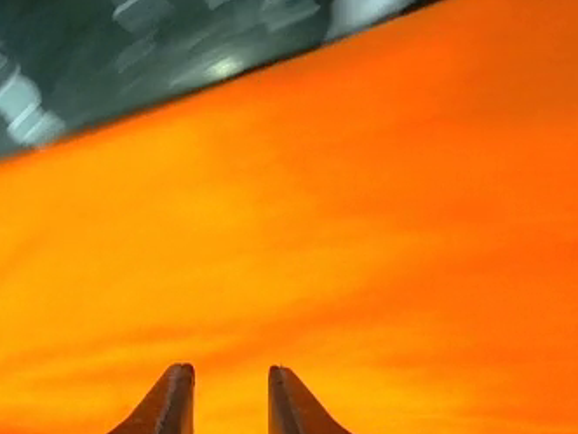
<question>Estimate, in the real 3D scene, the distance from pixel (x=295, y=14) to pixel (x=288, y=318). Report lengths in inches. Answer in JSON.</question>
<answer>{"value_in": 3.6}</answer>
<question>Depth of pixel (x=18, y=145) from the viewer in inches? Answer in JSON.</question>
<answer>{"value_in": 8.7}</answer>
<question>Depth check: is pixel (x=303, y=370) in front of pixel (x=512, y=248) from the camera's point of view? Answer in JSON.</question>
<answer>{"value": false}</answer>
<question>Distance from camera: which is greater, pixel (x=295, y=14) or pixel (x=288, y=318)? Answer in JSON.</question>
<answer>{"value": "pixel (x=288, y=318)"}</answer>
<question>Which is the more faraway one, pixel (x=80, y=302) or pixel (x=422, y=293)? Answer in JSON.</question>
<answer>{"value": "pixel (x=80, y=302)"}</answer>
